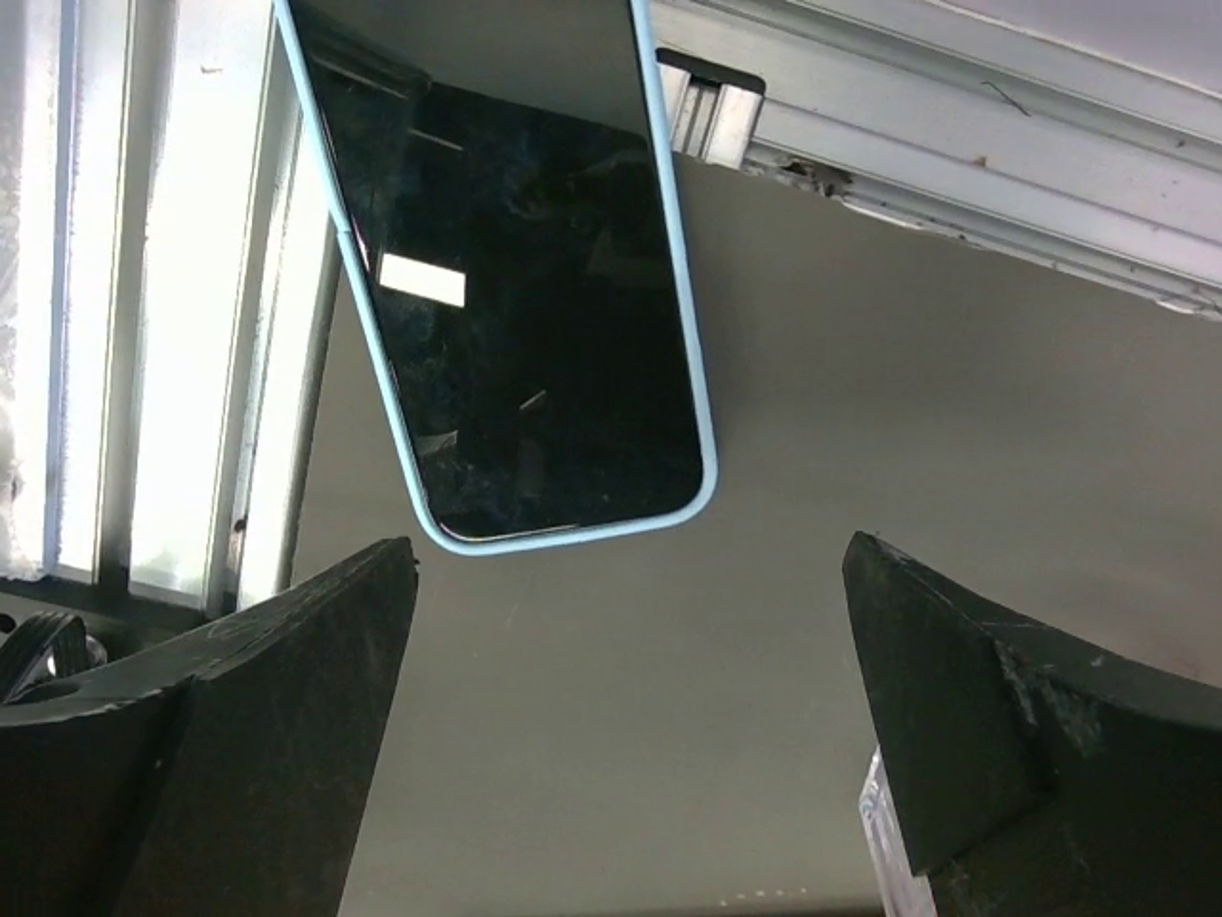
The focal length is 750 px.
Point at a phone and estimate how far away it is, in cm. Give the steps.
Pixel: (526, 285)
Edge pixels: (352, 285), (683, 227)
Apparent size = sqrt((683 - 352)^2 + (285 - 227)^2) = 336 px
Actual size ≈ 7.6 cm
Depth = focal length * actual size / apparent size = 750 * 7.6 / 336 = 17.0 cm
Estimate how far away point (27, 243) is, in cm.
17.4
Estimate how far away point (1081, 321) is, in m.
0.181
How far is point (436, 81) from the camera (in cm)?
15.6
